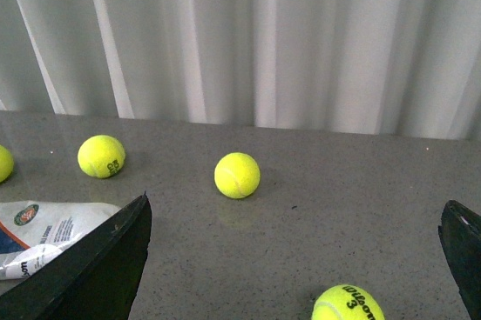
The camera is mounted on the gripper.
[request] The tennis can at pixel (34, 235): still ahead of the fingertips after they advance 40 cm in the direction they face?
A. Yes B. No
[reply] B. No
[request] I need to center on the tennis can at pixel (34, 235). Shift left or right?
A. left B. right
[reply] A. left
